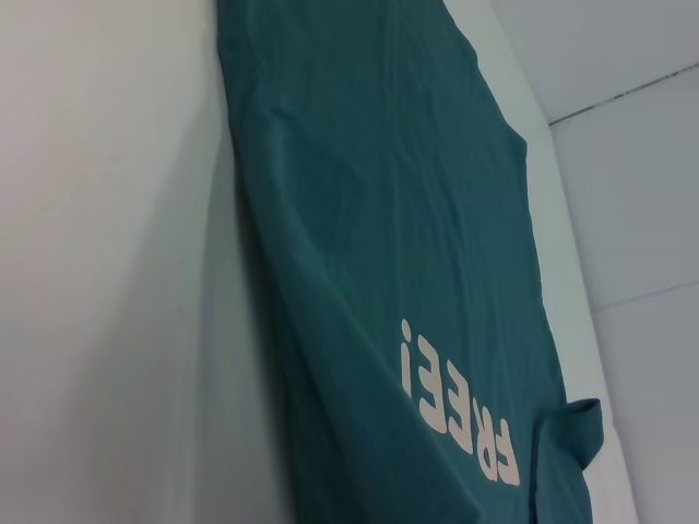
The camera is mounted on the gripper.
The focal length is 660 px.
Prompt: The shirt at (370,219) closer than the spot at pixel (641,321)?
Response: Yes.

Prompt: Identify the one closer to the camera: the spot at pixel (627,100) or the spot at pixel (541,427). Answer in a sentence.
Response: Of the spot at pixel (627,100) and the spot at pixel (541,427), nearest the camera position is the spot at pixel (541,427).

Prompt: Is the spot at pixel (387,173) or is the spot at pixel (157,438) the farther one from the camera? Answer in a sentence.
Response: Of the spot at pixel (387,173) and the spot at pixel (157,438), the one with the larger depth is the spot at pixel (387,173).

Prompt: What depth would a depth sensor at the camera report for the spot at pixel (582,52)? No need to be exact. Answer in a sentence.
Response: From where the picture was taken, the spot at pixel (582,52) is about 1.10 m away.

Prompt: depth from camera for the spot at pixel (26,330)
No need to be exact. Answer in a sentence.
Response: The camera is separated from the spot at pixel (26,330) by 0.17 m.

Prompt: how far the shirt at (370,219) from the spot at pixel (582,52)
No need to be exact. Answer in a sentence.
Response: The real-world distance between the shirt at (370,219) and the spot at pixel (582,52) is approximately 0.88 m.

